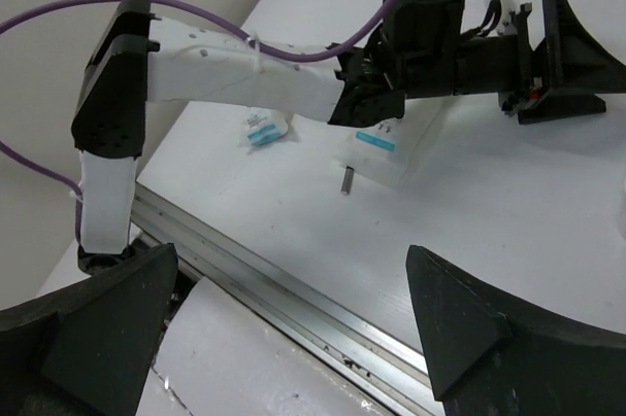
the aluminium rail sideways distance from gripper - 7 mm right
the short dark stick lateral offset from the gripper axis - 60 mm right
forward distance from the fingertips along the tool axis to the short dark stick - 297 mm
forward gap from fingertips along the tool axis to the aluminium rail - 160 mm
